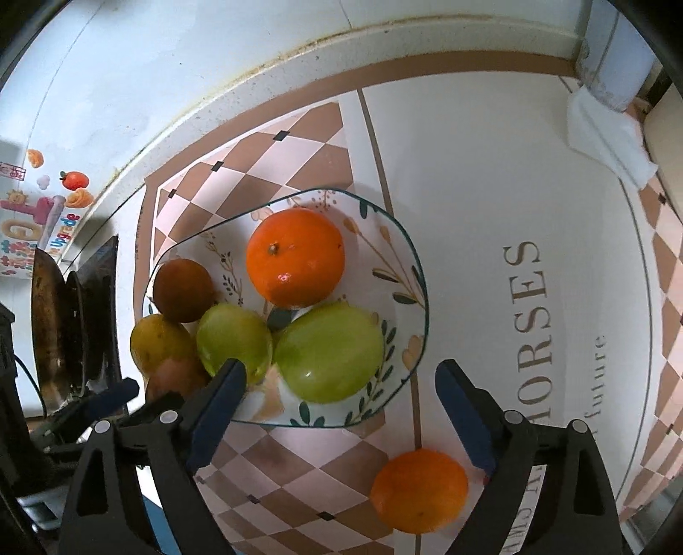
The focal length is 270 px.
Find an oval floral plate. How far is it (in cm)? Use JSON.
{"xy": [383, 280], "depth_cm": 16.7}
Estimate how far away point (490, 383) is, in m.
0.150
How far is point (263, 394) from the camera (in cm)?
18.9
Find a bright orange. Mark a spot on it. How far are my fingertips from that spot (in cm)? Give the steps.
Where the fingertips would meet: pixel (341, 363), depth ≈ 12.9 cm
Bright orange: pixel (295, 251), depth ≈ 14.1 cm
Ahead = object depth - fingertip depth = 14.1 - 12.9 = 1.2 cm
Right of the fingertips ≈ -2.5 cm
Down from the fingertips ≈ -5.7 cm
Distance = √(ahead² + right² + down²) = √(1.2² + (-2.5)² + (-5.7)²) = 6.3 cm
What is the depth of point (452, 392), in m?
0.091
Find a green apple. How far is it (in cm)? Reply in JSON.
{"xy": [328, 336], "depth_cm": 13.8}
